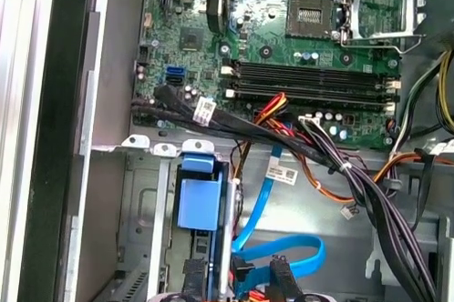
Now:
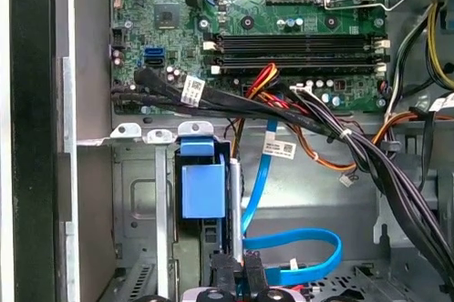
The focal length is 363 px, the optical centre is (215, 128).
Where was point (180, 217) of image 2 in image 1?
[175, 226]
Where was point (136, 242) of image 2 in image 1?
[138, 247]
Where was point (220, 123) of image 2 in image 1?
[227, 143]
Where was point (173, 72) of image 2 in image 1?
[191, 91]
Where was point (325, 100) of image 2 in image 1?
[332, 132]
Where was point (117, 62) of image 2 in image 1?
[140, 77]
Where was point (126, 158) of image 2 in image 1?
[138, 167]
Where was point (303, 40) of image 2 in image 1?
[317, 73]
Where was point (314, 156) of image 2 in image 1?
[316, 186]
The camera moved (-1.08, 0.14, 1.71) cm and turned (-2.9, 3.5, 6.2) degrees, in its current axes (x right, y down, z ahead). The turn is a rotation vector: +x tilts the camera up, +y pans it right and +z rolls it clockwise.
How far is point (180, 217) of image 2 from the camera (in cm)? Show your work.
Same point in image 1: (175, 226)
Lens distortion: small
With the camera's turn undone = (175, 226) rotated by (2.9, -3.5, -6.2) degrees = (163, 212)
Parallax in x = 163 - 180 = -17 px
Pixels from centre = 163 - 215 = -52 px
Depth = (focal length × move right - pixels from centre × move ahead) / parallax = (363 × (-1.08) - (-52) × 1.71) / (-17) = (-392.04 - (-88.92)) / (-17) = -303.12 / (-17) = 17.8 cm
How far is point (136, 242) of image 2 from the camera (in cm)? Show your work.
Same point in image 1: (138, 247)
Lens distortion: small
With the camera's turn undone = (138, 247) rotated by (2.9, -3.5, -6.2) degrees = (128, 237)
Parallax in x = 128 - 136 = -8 px, too small to triangulate
Depth by eye ≈ 32.8 cm
